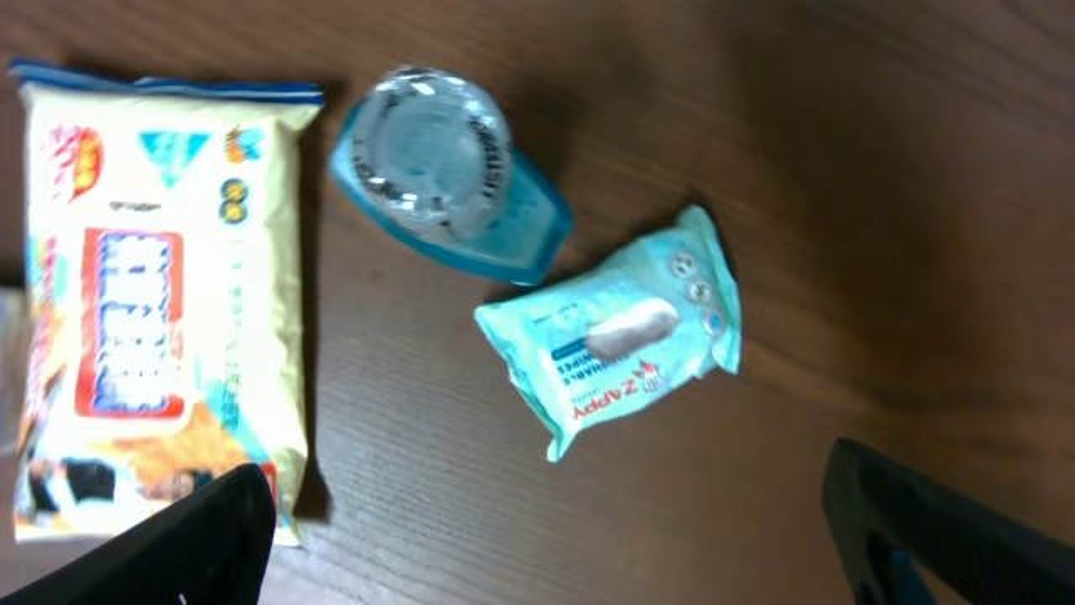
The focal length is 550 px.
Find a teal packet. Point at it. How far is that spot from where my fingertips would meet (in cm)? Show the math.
Where the fingertips would meet: at (531, 500), depth: about 9.5 cm
Teal packet: at (629, 330), depth: about 25.3 cm
Ahead = object depth - fingertip depth = 25.3 - 9.5 = 15.8 cm
Right of the fingertips: about 4.5 cm
Down from the fingertips: about -2.1 cm
Total distance = sqrt(ahead^2 + right^2 + down^2) = sqrt(15.8^2 + 4.5^2 + (-2.1)^2) = 16.6 cm
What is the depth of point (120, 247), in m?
0.232
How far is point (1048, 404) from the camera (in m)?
0.306
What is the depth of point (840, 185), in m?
0.295
